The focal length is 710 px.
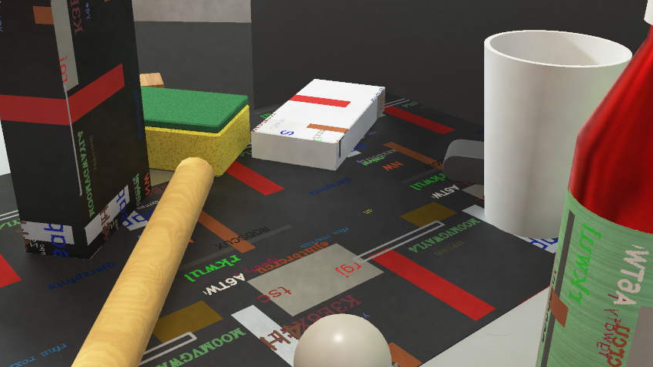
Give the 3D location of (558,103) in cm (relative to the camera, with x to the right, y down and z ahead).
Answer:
(12.2, -4.2, 37.4)

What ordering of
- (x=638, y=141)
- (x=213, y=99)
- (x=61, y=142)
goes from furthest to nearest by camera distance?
1. (x=213, y=99)
2. (x=61, y=142)
3. (x=638, y=141)

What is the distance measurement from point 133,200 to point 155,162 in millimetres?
59

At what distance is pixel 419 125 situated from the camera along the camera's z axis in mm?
587

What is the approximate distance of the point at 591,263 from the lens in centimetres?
23.2

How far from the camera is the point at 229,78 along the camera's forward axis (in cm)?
290.4

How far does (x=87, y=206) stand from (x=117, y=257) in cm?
3.4

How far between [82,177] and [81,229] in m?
0.030

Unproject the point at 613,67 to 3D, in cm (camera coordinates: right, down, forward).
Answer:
(14.9, -6.0, 36.8)

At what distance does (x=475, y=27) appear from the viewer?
0.792 metres

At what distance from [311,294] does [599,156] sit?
18.4cm

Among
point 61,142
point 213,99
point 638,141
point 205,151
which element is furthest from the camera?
point 213,99

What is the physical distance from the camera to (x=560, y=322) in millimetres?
252

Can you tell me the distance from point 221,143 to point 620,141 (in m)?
0.311

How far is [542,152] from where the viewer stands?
1.281ft

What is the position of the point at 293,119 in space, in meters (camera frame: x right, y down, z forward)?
(-0.025, -0.049, 0.533)

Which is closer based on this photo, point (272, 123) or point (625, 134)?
point (625, 134)

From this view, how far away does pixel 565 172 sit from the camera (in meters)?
0.397

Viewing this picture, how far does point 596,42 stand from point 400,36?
0.436 meters

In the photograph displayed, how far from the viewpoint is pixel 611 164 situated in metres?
0.217

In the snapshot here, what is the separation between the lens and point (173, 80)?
2866 millimetres

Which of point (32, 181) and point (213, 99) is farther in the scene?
point (213, 99)

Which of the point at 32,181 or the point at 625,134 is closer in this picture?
the point at 625,134
